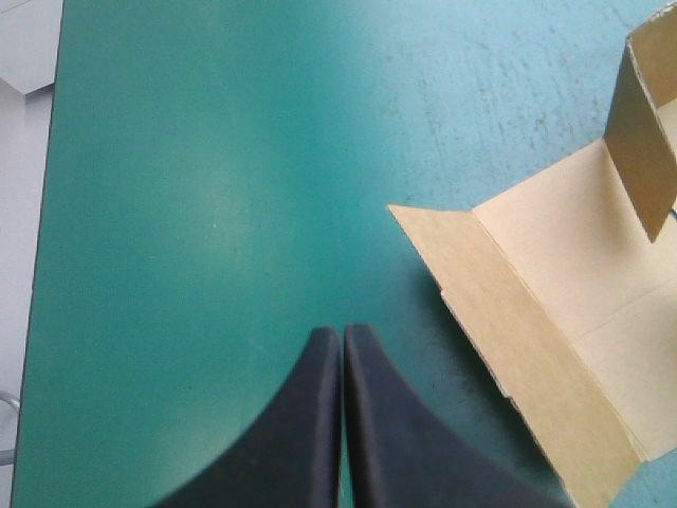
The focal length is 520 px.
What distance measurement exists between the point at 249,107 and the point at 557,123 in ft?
0.812

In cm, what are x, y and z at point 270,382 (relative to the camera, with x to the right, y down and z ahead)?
(-4.4, 10.7, 36.0)

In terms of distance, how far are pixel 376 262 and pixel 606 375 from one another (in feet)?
0.514

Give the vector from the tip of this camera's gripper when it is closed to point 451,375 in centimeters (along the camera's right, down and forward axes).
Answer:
(7.2, 6.2, 21.3)

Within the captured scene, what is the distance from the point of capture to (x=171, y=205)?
1.431 ft

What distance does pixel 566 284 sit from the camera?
0.334m

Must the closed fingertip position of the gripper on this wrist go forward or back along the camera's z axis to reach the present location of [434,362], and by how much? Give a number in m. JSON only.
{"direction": "forward", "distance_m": 0.218}

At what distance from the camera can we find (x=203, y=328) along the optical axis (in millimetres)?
388

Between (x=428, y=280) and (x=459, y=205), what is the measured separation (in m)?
0.059

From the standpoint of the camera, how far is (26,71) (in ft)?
5.821

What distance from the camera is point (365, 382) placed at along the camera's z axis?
0.090 m

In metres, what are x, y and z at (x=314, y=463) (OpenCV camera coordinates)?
(-0.003, 0.030, 0.067)

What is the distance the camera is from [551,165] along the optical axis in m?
0.366

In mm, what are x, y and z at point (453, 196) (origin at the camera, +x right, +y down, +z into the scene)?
(85, -23, 376)

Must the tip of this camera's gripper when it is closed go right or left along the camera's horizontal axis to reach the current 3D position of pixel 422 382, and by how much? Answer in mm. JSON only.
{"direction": "right", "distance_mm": 55}

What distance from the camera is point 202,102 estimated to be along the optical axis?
18.46 inches

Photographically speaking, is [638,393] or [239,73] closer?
[638,393]

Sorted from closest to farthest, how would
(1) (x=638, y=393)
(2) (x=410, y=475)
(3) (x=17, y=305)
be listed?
(2) (x=410, y=475) → (1) (x=638, y=393) → (3) (x=17, y=305)

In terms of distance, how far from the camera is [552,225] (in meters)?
0.350

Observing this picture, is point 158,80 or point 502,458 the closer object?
point 502,458

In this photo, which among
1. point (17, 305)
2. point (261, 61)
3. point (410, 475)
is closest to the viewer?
point (410, 475)

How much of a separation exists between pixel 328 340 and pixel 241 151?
0.350 m

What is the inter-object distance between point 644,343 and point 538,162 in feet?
0.438

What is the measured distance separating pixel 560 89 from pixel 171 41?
0.352 m

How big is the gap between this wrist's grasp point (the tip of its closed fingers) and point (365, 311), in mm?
244

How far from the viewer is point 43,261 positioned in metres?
0.448
